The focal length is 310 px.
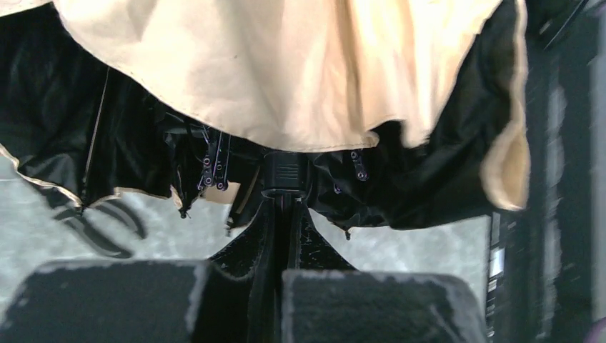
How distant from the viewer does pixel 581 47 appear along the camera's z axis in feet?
1.300

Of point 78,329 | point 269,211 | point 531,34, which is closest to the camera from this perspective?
point 78,329

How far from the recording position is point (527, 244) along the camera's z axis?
360 millimetres

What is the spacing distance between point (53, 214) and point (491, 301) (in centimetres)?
51.5

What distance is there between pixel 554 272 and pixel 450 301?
17.16 inches

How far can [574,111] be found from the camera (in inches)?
15.07

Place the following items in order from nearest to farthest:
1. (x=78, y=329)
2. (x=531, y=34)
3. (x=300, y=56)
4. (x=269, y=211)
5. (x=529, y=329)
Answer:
(x=78, y=329)
(x=300, y=56)
(x=269, y=211)
(x=529, y=329)
(x=531, y=34)

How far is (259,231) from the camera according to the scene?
0.101 m

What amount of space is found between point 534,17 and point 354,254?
38.3 cm

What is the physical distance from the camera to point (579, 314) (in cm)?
34.7

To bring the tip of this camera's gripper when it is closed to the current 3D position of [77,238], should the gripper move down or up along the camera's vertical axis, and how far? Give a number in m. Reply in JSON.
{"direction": "down", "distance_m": 0.058}

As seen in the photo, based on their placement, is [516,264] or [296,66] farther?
[516,264]

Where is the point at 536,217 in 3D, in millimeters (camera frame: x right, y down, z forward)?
(280, 53, 365)

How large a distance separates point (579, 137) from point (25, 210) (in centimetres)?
67.5

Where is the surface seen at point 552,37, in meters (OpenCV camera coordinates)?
(0.321, -0.174, 0.391)

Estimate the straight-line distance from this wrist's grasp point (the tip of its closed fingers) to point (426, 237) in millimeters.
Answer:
268

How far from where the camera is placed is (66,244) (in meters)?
0.354

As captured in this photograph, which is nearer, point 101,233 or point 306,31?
point 306,31

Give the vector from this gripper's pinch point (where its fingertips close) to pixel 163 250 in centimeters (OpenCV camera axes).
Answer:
(-15.4, 7.2, 20.5)

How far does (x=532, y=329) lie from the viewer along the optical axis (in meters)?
0.345

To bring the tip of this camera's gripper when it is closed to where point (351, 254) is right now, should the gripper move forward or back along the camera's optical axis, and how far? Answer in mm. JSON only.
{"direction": "forward", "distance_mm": 208}

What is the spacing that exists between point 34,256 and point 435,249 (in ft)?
1.524

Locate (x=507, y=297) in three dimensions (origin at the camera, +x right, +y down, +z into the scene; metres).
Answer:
(0.236, 0.143, 0.352)

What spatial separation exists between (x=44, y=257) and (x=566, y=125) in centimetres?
64.6

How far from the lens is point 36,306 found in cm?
3.2

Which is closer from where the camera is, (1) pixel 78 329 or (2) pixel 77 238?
(1) pixel 78 329

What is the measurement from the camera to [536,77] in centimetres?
39.1
